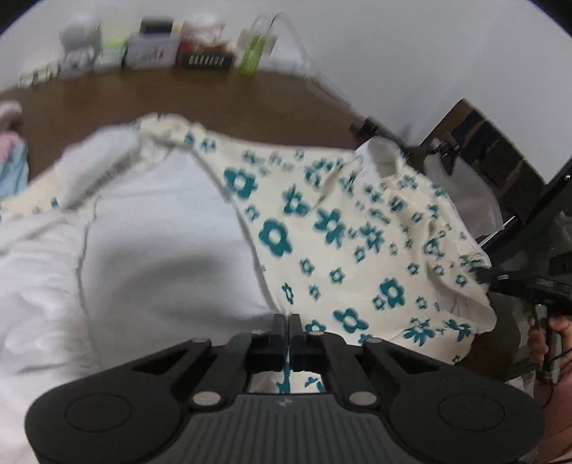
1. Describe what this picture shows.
A cream cloth with a teal floral pattern and a plain whitish side lies spread on a brown table, with a black gripper in front, another gripper device at the right, and assorted small items at the back.
2. what is distance between the surface at x=83, y=325 and the point at x=493, y=143
(in metres) A rough figure will do. Just the number.
0.98
3. What distance separates the point at x=493, y=143 from the camera (metres)? A rough figure will do. Just the number.
0.59
4. Compute the depth of the surface at x=338, y=271 in camera coordinates. (in metres) A rough figure will do. Just the number.
0.21
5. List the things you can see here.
Cloth, brown table, black grippers, part of a hand, cables, assorted small items at the back
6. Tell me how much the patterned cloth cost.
The photo doesn't show a price, so I can't tell what the cloth cost.
7. In this picture, how far from the camera is the brown table at x=143, y=96 (metres)? A rough figure will do. Just the number.
0.29
